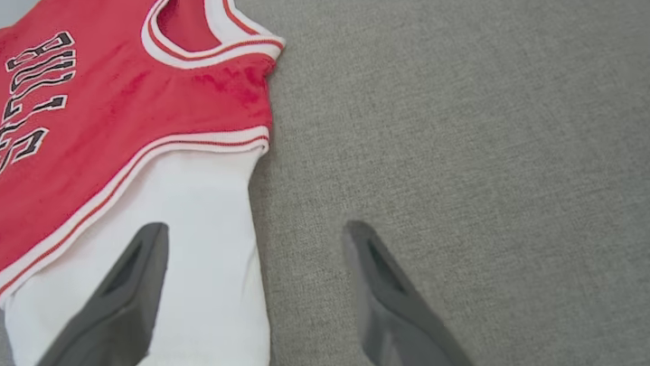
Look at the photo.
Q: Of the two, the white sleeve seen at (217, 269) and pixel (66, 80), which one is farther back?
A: Pixel (66, 80) is the farther one.
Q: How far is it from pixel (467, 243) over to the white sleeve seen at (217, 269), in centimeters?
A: I'd say 9.8 cm.
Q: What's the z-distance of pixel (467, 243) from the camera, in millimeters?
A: Maybe 177 mm.
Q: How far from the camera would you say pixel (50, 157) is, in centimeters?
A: Depth: 24.0 cm.
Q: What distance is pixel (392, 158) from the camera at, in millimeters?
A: Somewhere near 200 mm.
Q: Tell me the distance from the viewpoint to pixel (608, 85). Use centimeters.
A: Estimated at 20.1 cm.
